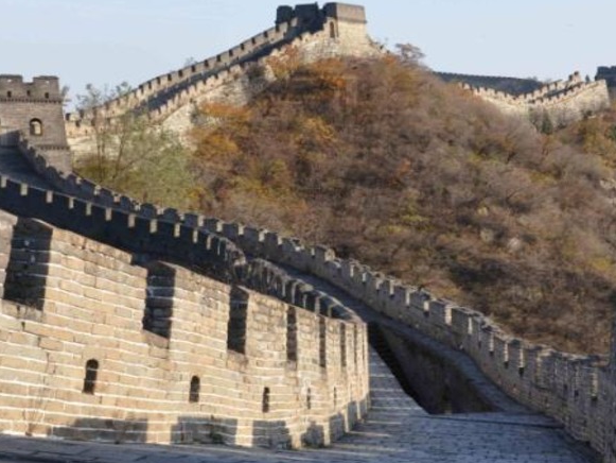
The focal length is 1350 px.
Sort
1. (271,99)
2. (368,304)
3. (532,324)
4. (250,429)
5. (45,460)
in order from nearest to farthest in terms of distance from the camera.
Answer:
(45,460)
(250,429)
(368,304)
(532,324)
(271,99)

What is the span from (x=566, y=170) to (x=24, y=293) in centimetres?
5466

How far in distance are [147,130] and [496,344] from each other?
2708 cm

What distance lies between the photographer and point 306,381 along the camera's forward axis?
14.1 m

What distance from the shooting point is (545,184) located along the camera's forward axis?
57637mm

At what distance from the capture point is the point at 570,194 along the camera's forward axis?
189ft

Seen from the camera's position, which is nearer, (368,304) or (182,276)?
(182,276)

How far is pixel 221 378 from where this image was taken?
11.4 meters

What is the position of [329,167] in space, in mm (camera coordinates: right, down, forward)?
(876, -2648, 55554)

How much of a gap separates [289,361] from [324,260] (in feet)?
62.4

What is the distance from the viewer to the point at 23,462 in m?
6.84

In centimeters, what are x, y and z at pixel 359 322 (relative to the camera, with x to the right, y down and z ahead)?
(77, 134, 1990)

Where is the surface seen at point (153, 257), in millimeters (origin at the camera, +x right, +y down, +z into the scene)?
(-3210, 538, 27990)

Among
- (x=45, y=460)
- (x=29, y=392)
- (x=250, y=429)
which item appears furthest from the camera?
(x=250, y=429)

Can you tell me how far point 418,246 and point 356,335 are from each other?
29.7 meters

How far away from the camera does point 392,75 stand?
63572 mm

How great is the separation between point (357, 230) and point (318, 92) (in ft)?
44.7

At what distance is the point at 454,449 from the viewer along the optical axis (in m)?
14.9

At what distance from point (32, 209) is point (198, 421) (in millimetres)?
19945

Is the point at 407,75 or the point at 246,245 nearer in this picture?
the point at 246,245

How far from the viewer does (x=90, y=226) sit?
28.8 m

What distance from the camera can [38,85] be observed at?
46.8 metres
